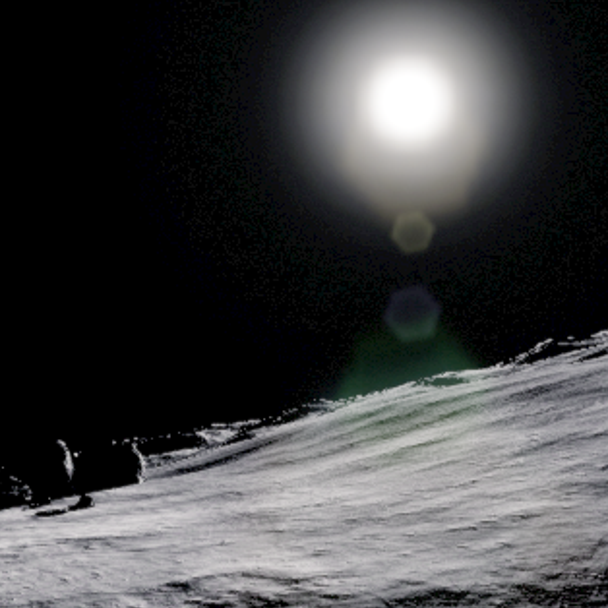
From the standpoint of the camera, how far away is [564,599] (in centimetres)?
1739

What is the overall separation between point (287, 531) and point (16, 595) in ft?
39.7

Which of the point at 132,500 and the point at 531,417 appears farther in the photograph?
the point at 132,500

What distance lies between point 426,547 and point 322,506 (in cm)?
1545

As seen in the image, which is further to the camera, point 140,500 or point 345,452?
point 345,452

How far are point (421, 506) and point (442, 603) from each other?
45.4 ft

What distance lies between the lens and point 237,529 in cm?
3674

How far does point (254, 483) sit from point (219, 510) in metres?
21.2

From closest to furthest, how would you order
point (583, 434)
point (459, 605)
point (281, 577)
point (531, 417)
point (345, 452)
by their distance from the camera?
point (459, 605)
point (281, 577)
point (583, 434)
point (531, 417)
point (345, 452)

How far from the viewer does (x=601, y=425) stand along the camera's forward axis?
144 feet

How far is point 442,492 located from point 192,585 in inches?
618

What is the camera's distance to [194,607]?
933 inches

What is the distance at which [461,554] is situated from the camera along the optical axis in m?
23.4

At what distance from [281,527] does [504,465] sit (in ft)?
48.5

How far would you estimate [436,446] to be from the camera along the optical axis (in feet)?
198

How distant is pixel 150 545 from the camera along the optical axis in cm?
3507

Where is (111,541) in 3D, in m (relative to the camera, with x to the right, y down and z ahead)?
(-10.25, 13.33, 38.23)

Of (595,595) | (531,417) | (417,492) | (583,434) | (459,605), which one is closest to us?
(595,595)

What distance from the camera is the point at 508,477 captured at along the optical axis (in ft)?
116

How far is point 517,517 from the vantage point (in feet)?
85.9

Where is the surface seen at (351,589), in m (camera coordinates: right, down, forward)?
(1.93, 10.15, 22.61)

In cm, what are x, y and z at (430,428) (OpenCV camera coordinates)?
(1647, 1579, 7688)

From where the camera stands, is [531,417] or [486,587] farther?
[531,417]
